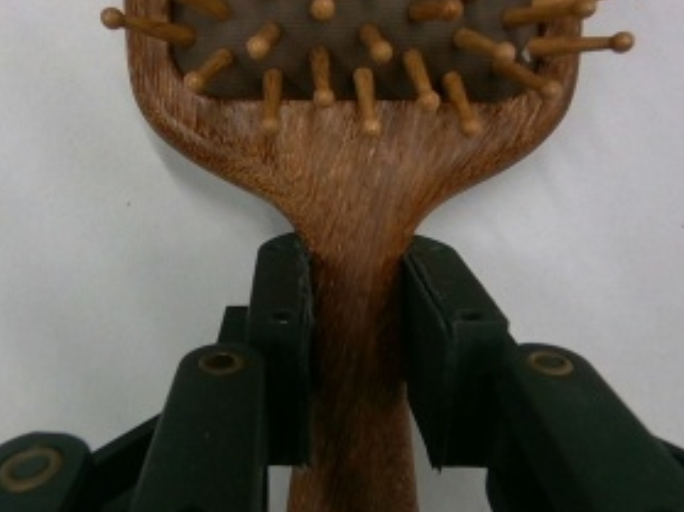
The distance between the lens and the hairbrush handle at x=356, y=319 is 0.081m.
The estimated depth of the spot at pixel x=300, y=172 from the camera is 0.080m.
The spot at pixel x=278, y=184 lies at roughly 0.081m from the camera.
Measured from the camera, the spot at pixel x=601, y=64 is 0.114m away.
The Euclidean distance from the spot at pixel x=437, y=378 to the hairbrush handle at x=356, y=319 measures 0.015m.
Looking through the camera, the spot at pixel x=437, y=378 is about 0.072m away.
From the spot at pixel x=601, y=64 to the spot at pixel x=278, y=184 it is 0.078m.
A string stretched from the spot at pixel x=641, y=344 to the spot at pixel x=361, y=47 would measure 0.088m.
